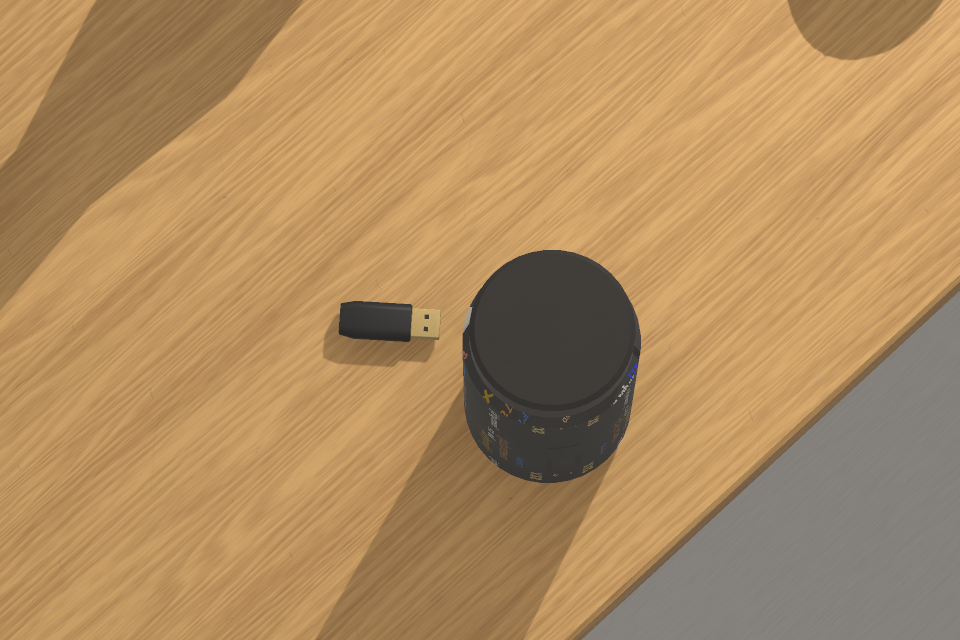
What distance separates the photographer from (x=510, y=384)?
57.60 inches

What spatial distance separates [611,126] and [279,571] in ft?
0.772

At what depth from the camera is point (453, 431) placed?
62.67 inches

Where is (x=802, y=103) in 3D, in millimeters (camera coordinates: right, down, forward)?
(136, -92, 1626)

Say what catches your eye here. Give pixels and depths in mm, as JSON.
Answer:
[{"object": "USB stick", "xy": [388, 321], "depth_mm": 1594}]

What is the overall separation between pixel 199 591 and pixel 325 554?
0.054 metres

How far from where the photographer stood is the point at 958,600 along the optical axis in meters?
2.332

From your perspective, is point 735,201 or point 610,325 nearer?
point 610,325

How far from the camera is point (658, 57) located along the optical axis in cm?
163.1

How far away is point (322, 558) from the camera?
157.9 centimetres

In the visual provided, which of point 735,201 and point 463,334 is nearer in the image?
point 463,334

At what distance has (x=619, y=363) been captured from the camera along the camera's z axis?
1.465 m

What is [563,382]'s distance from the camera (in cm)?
146.3

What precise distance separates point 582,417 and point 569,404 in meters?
0.019

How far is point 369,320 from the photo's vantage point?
1594 millimetres

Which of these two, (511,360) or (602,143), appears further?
(602,143)

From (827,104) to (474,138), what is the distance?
0.150 meters

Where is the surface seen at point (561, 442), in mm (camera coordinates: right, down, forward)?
(32, 48, 1505)
